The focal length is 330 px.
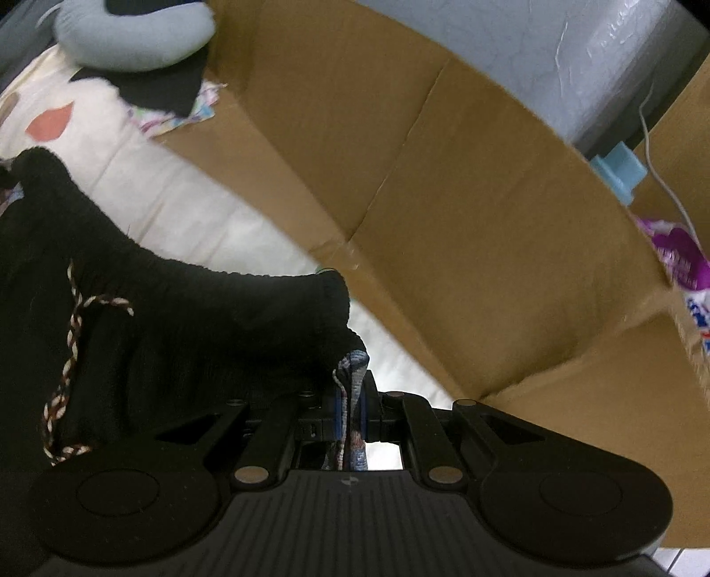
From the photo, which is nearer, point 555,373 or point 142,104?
point 555,373

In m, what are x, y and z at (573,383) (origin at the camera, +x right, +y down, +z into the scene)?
(0.157, 0.058, 0.195)

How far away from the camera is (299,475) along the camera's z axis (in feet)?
0.200

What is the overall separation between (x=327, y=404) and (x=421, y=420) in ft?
0.113

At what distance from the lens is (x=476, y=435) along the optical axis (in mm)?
75

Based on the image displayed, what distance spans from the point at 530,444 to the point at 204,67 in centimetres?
55.1

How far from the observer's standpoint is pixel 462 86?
19.2 centimetres

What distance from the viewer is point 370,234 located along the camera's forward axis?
0.327 meters

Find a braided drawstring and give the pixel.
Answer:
[69,356]

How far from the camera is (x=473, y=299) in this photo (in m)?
0.260

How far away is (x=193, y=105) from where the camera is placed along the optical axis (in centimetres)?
36.1

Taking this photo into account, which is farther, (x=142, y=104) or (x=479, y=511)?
(x=142, y=104)

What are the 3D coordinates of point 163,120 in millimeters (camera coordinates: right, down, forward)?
(-253, -241, 337)

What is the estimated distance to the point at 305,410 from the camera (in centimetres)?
10.0

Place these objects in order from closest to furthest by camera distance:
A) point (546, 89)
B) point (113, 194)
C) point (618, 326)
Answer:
point (618, 326) < point (546, 89) < point (113, 194)

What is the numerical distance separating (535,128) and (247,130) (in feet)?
1.217

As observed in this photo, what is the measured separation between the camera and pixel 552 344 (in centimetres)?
21.7

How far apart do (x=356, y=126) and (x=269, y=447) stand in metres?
0.289
